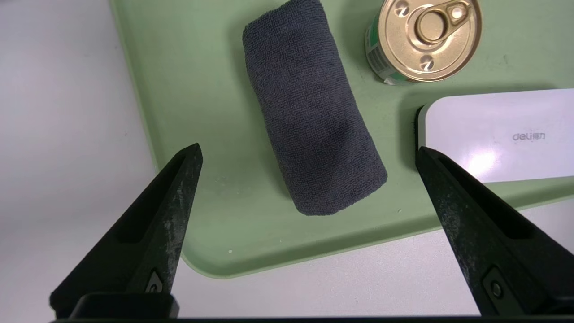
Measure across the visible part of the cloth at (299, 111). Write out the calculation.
True size ≈ 5.7 cm
Edge pixels: (265, 125), (351, 91)
Size in the image = sqrt((351 - 265)^2 + (125 - 91)^2) = 92 px
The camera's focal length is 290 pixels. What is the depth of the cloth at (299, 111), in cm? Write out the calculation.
Distance = focal length * true size / size in the image = 290 * 5.7 / 92 = 18.0 cm
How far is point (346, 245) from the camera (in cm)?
22.4
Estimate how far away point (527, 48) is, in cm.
21.8
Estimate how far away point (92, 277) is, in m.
0.064
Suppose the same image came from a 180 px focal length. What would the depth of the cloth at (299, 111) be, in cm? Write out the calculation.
Distance = focal length * true size / size in the image = 180 * 5.7 / 92 = 11.2 cm
